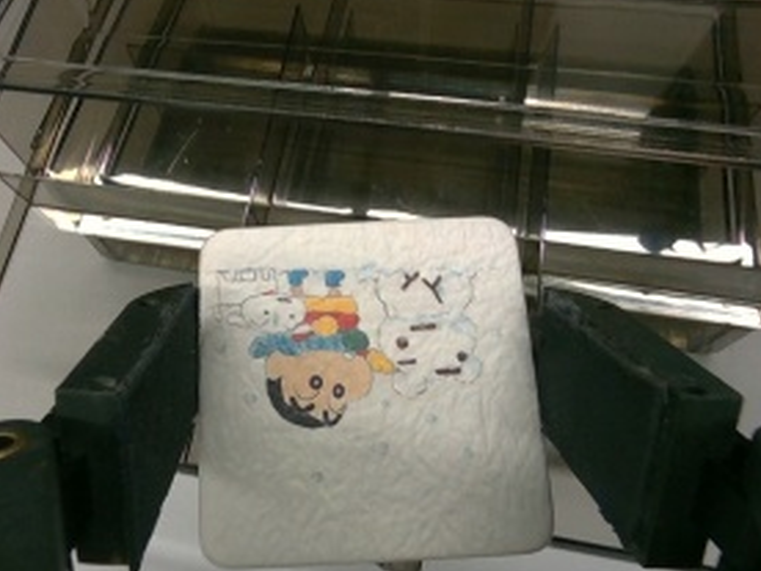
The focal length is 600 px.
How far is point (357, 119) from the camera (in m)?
0.138
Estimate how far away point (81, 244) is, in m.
0.255
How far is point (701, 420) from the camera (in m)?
0.066
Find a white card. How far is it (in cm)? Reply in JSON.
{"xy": [370, 448], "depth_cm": 8.9}
